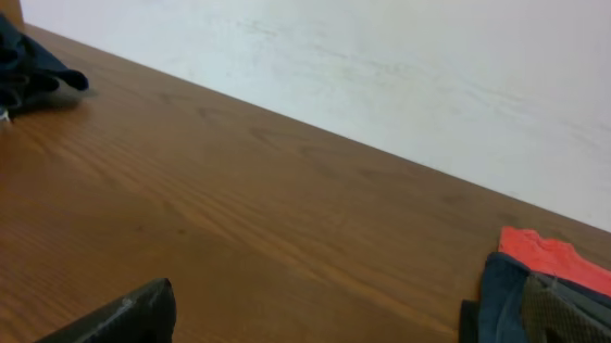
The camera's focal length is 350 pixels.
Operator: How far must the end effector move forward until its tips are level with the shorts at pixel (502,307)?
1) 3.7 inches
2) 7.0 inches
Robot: 2)
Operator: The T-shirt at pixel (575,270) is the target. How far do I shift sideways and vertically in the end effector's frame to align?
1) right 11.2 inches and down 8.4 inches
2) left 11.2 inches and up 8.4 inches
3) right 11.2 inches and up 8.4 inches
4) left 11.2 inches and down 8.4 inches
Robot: 1)
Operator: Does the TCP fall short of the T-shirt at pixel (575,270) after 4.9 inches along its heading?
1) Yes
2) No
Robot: 1)
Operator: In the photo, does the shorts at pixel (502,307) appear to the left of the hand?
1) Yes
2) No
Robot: 2)
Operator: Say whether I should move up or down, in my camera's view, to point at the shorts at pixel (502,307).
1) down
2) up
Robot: 1)
